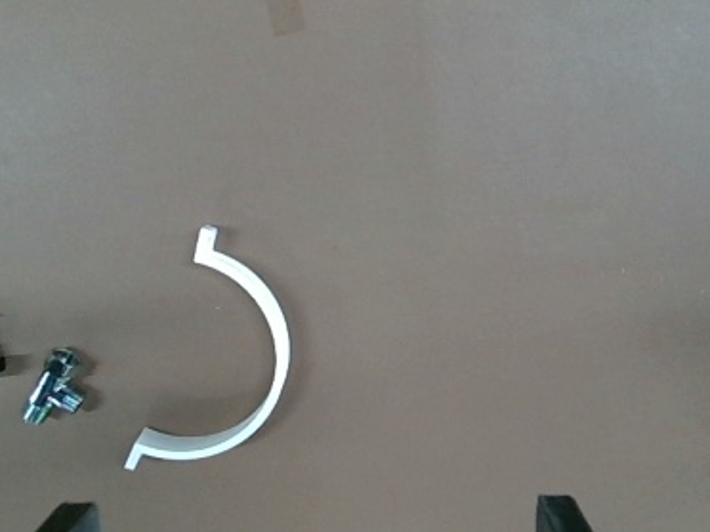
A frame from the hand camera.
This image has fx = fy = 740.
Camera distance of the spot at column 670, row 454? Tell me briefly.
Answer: The spot at column 670, row 454 appears at a camera distance of 0.575 meters.
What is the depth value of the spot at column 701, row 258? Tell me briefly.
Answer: In this image, the depth of the spot at column 701, row 258 is roughly 0.550 meters.
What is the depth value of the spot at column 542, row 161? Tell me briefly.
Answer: From the lens, the spot at column 542, row 161 is about 0.541 meters away.
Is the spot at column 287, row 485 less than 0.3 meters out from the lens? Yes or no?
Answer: No
